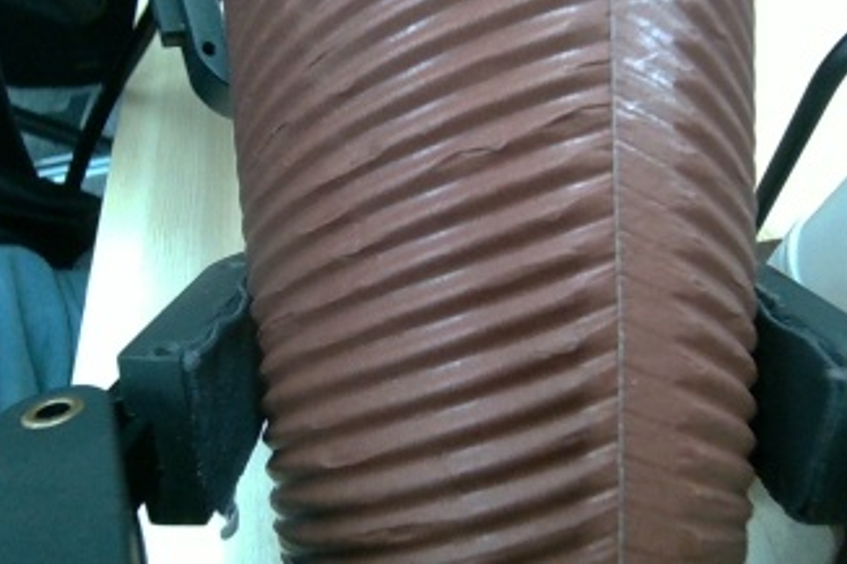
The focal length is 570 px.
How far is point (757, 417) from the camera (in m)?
0.08
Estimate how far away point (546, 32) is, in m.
0.06
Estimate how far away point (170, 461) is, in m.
0.07
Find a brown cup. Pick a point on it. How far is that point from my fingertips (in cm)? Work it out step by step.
Where the fingertips would meet: pixel (479, 284), depth: about 11.2 cm
Brown cup: pixel (497, 253), depth: about 5.7 cm
Ahead = object depth - fingertip depth = 5.7 - 11.2 = -5.5 cm
Right of the fingertips: about -0.3 cm
Down from the fingertips: about -0.6 cm
Straight-line distance = sqrt(ahead^2 + right^2 + down^2) = sqrt((-5.5)^2 + (-0.3)^2 + (-0.6)^2) = 5.5 cm
